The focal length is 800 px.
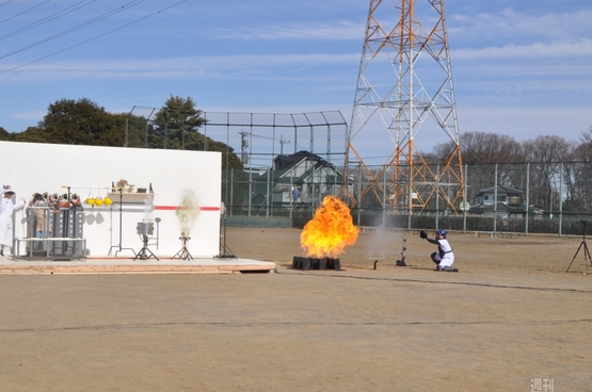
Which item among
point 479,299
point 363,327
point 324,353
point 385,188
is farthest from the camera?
point 385,188

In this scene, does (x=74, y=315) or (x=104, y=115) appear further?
(x=104, y=115)

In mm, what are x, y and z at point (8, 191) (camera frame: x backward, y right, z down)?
(-20508, -7359, -123)

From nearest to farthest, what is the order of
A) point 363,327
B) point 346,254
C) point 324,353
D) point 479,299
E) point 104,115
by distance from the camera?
1. point 324,353
2. point 363,327
3. point 479,299
4. point 346,254
5. point 104,115

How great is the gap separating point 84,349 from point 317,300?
6.07 m

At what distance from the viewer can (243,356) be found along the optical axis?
9249 millimetres

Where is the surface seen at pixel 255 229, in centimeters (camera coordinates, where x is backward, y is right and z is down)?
(-4421, -224, 186)

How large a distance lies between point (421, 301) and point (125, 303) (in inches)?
211

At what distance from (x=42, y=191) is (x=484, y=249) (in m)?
17.4

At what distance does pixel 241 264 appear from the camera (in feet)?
67.2

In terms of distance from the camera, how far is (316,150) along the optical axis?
139 feet

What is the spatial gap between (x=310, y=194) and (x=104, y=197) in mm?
23268

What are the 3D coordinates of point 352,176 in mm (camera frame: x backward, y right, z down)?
(-46319, 3274, -1143)

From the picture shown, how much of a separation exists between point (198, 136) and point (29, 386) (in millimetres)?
35873

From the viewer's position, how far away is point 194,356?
30.1 ft

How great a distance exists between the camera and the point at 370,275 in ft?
67.0

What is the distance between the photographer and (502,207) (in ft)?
134

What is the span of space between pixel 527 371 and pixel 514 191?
33.8m

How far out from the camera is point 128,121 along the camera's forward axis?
41059mm

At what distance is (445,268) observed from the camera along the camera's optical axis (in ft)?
72.0

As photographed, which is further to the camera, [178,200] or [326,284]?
[178,200]

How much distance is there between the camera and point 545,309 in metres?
14.0

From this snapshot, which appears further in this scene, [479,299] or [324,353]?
[479,299]
